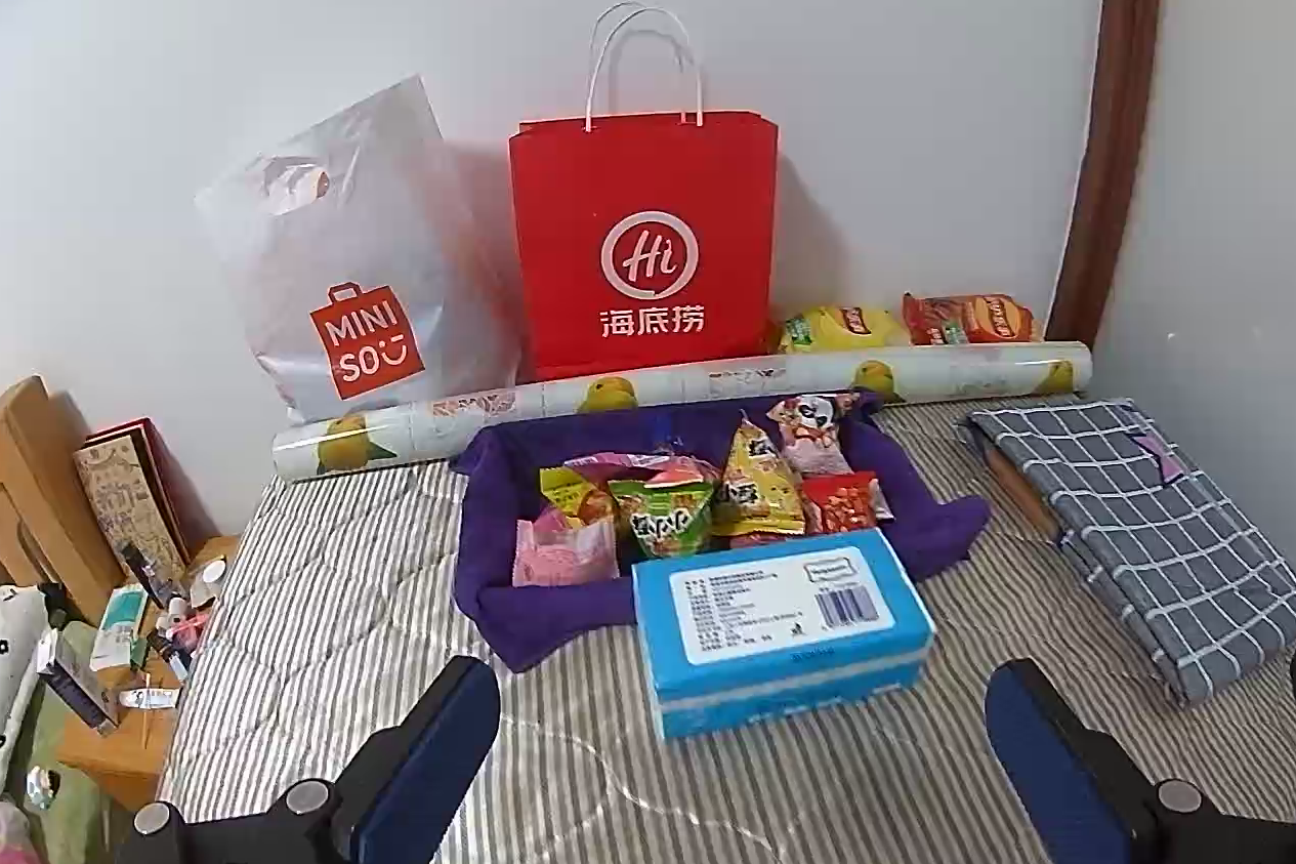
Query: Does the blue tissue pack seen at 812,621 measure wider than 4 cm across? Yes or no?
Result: Yes.
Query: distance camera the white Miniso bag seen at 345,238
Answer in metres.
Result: 0.399 m.
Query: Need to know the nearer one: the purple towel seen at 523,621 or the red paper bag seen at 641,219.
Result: The purple towel.
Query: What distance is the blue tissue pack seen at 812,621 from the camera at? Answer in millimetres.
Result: 331 mm.
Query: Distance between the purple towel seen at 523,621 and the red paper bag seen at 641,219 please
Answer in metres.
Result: 0.340 m.
